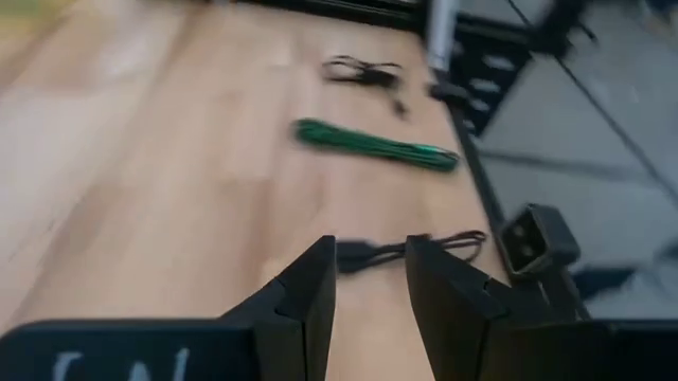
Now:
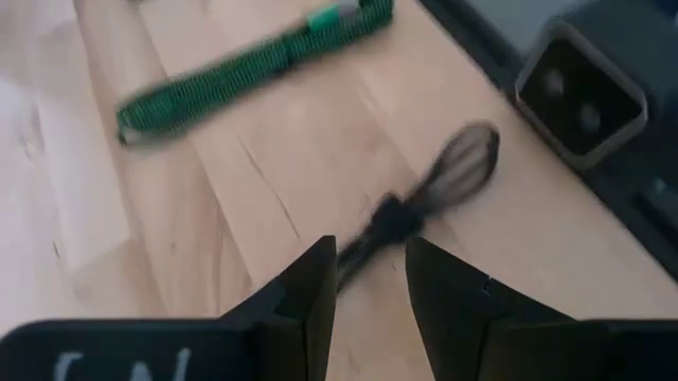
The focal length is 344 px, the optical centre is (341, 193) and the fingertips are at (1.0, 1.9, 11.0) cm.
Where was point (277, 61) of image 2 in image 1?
[390, 151]
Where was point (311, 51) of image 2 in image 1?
[409, 159]
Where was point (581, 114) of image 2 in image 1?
[524, 249]
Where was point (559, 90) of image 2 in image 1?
[520, 235]
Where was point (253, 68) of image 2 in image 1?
[377, 146]
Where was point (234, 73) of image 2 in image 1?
[364, 141]
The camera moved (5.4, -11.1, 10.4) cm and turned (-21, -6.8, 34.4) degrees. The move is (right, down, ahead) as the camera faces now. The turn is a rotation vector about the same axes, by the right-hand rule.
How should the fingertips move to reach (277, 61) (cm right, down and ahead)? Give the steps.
Match in image 1: (390, 151)
Lens distortion: small
With the camera's turn undone = (390, 151) rotated by (21, 6.8, -34.4) degrees = (361, -22)
Disparity in x = 361 − 277 = 84 px
Pixels from centre = 361 − 341 = 20 px
Depth = (focal length × move right − pixels from centre × move ahead) / disparity = (344 × 5.4 − 20 × 10.4) / 84 = (1857.6 − 208) / 84 = 1649.6 / 84 = 19.6 cm
Right of the camera = (x − centre x) × depth / focal length = (277 − 341) × 19.6 / 344 = -3.6 cm
Down from the camera = (y − centre y) × depth / focal length = (61 − 193) × 19.6 / 344 = -7.5 cm
Offset = (right, down, depth) − fingertips = (-3.6, -7.5, 19.6) − (1.0, 1.9, 11.0) = (-4.6, -9.4, 8.6) cm
Between the fingers? no
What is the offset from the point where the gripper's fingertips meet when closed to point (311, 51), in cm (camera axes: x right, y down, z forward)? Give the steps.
Match in image 1: (409, 159)
Lens distortion: small
With the camera's turn undone = (409, 159) rotated by (21, 6.8, -34.4) degrees = (385, -28)
Disparity in y = -28 − 51 = -79 px
Pixels from centre = -28 − 193 = -221 px
Depth = (focal length × move down − pixels from centre × move ahead) / disparity = (344 × (-11.1) − (-221) × 10.4) / (-79) = (-3818.4 − (-2298.4)) / (-79) = -1520 / (-79) = 19.2 cm
Right of the camera = (x − centre x) × depth / focal length = (311 − 341) × 19.2 / 344 = -1.7 cm
Down from the camera = (y − centre y) × depth / focal length = (51 − 193) × 19.2 / 344 = -7.9 cm
Offset = (right, down, depth) − fingertips = (-1.7, -7.9, 19.2) − (1.0, 1.9, 11.0) = (-2.7, -9.8, 8.2) cm
Between the fingers? no
